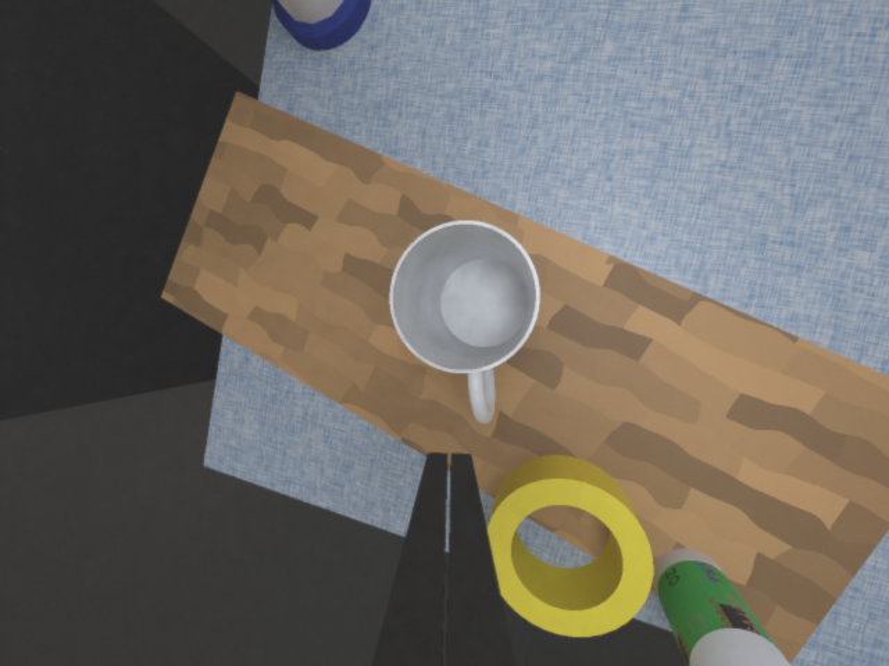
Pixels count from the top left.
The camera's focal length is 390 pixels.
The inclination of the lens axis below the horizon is 76°.
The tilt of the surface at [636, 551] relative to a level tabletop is 0°.
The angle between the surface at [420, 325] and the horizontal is 86°.
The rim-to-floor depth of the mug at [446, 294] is 95mm.
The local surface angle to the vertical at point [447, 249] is 4°.
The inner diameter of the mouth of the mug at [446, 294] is 88mm.
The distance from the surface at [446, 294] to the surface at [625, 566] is 238mm.
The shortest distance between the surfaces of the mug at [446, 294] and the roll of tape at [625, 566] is 53mm.
